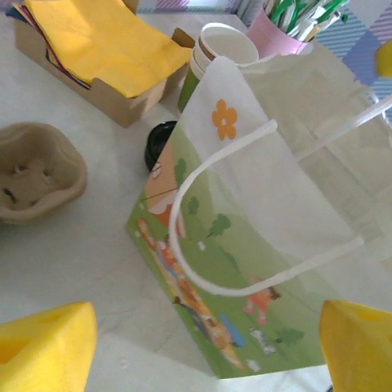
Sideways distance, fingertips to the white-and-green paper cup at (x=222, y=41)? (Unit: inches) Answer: For the fingers to line up with the white-and-green paper cup at (x=222, y=41), the hand should shift 0.9 in right.
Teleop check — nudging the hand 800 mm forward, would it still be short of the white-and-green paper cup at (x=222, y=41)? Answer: nope
